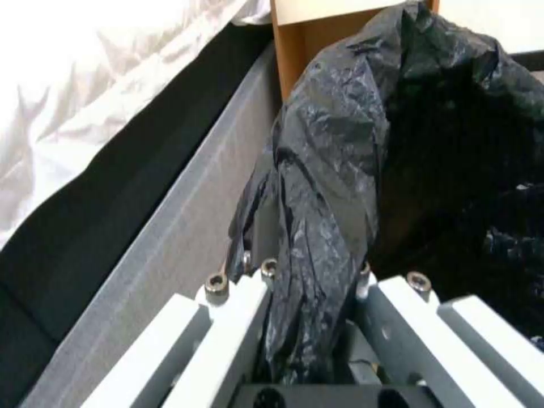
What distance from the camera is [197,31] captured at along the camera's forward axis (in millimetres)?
486

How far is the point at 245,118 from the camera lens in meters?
0.718

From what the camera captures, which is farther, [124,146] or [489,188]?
[124,146]

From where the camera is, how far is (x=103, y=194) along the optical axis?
14.83 inches

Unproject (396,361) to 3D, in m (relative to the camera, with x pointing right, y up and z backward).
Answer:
(0.037, -0.035, -0.080)

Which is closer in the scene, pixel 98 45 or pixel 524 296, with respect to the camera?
pixel 524 296

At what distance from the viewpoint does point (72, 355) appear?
1.088ft

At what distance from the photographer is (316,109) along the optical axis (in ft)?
0.368

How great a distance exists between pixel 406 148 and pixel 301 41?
0.887 m

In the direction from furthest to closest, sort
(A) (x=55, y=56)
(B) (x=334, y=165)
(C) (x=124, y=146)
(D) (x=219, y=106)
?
(D) (x=219, y=106) > (C) (x=124, y=146) > (A) (x=55, y=56) > (B) (x=334, y=165)

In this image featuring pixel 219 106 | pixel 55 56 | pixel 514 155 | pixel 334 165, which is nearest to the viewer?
pixel 334 165

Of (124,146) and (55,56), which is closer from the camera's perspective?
(55,56)

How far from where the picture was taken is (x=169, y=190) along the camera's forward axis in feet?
1.668

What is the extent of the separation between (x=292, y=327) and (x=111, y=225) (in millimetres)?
386

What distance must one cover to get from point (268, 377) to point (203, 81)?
578mm

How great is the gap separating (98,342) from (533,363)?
1.339 ft

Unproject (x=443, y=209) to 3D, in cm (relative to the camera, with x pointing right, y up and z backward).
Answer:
(12.2, -0.4, -19.4)

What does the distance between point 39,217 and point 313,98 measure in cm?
33.3

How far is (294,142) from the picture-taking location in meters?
0.109

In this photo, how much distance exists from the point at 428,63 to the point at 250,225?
112mm

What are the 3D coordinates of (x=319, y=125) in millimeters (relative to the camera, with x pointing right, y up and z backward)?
(19, 23, -110)

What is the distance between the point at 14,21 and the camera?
23.4 centimetres

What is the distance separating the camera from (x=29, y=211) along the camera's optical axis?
10.33 inches
